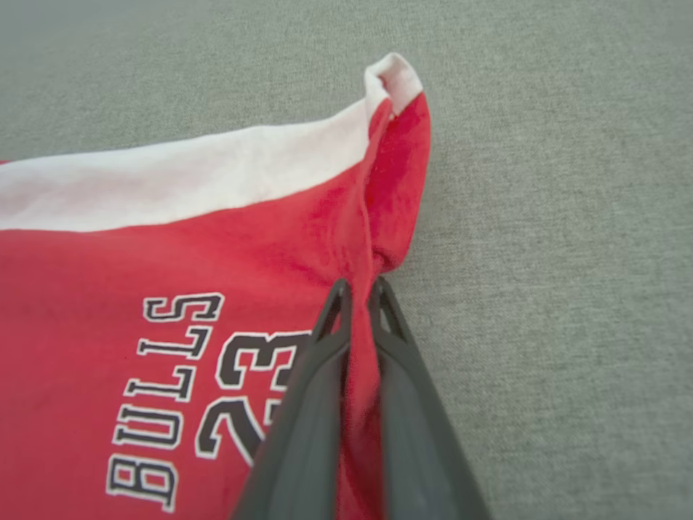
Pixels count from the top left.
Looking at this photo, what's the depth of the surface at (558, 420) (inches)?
4
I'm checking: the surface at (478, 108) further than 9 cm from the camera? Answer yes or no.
yes
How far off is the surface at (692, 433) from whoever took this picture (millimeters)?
94
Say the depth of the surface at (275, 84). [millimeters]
180
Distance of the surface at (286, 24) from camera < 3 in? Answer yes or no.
no
